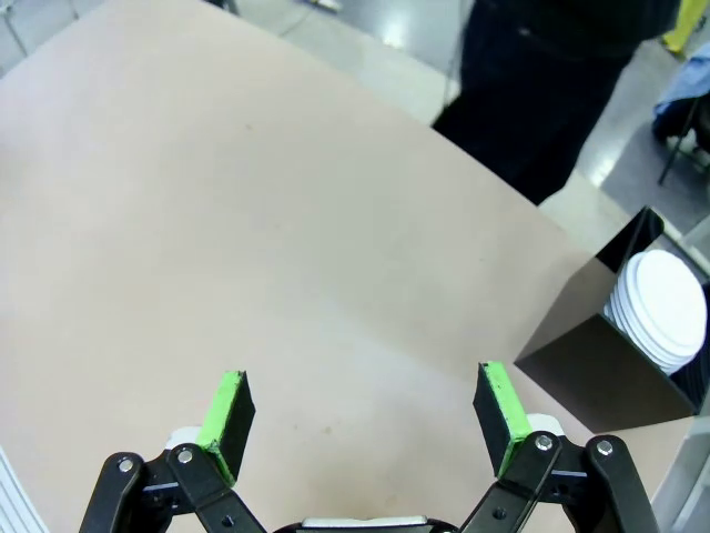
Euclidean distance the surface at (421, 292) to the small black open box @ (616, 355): 18 cm
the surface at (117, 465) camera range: 9 cm
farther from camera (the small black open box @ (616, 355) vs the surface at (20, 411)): The surface at (20, 411)
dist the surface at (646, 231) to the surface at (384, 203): 24 cm
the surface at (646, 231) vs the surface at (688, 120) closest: The surface at (646, 231)
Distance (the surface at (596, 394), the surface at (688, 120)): 199 cm
